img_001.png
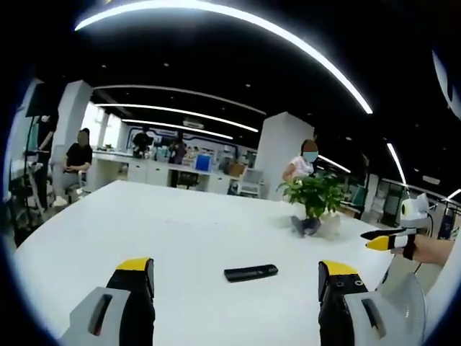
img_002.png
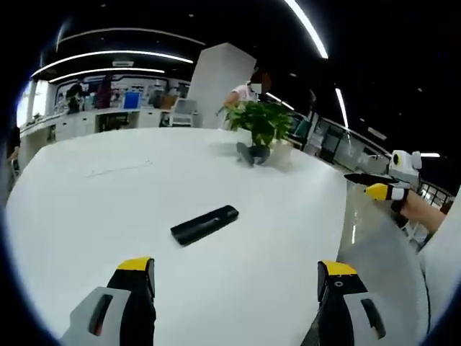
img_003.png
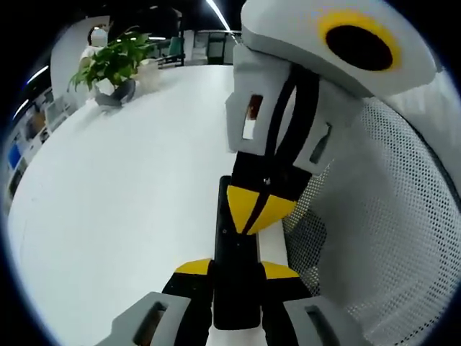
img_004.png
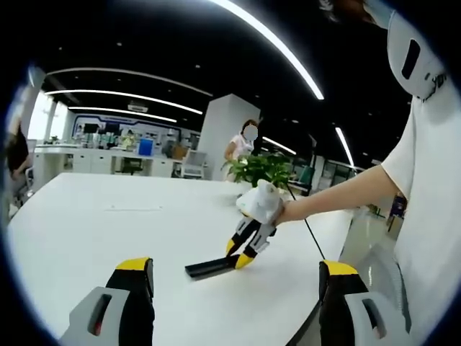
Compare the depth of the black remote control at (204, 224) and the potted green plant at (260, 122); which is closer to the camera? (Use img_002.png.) black remote control
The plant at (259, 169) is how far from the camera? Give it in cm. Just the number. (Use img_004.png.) 78.1
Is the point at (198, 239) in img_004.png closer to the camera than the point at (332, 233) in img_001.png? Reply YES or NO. YES
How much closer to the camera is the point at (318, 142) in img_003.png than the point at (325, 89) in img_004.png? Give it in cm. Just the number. 176.0
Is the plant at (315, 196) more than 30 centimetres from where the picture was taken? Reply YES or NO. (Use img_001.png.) YES
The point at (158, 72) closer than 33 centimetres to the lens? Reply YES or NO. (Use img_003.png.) NO
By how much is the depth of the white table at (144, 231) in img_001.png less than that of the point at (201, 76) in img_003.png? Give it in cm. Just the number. 22.0
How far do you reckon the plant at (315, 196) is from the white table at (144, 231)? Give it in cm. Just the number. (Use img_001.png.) 77.5
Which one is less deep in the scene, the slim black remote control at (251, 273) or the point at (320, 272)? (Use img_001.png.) point at (320, 272)
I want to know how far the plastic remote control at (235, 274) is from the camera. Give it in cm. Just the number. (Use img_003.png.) 10.1
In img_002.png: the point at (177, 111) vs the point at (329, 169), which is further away point at (177, 111)
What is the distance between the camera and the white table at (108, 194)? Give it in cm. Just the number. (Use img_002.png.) 26.1
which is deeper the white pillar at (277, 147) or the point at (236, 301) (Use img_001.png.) white pillar at (277, 147)
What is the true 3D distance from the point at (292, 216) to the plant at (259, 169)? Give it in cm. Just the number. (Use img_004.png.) 50.1
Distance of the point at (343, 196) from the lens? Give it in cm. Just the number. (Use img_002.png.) 67.8
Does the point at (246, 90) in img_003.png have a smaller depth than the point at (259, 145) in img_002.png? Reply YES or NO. YES
